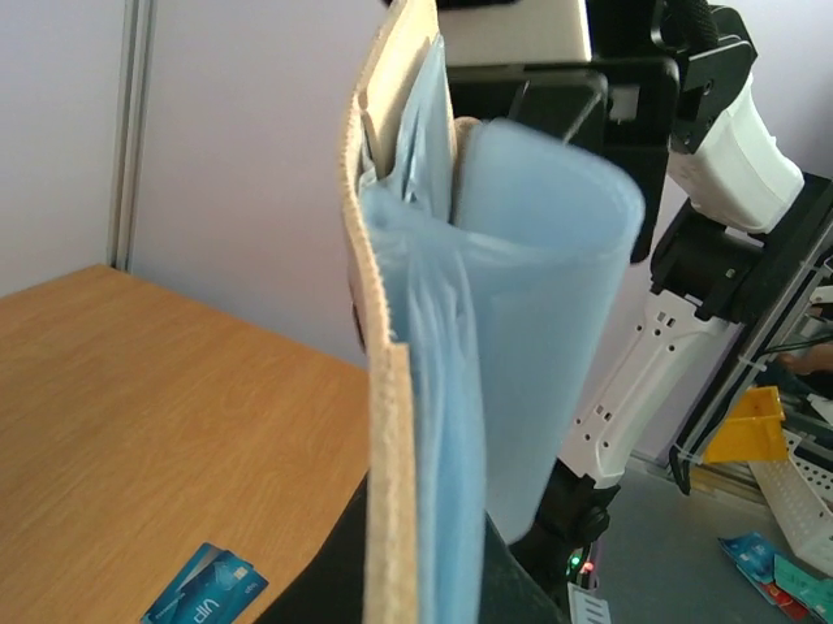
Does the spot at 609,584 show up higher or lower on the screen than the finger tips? lower
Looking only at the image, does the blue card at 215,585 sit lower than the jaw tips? yes
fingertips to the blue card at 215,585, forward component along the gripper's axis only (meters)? roughly 0.217 meters
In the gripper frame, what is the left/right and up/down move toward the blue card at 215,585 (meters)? left 0.176 meters, then down 0.338 meters
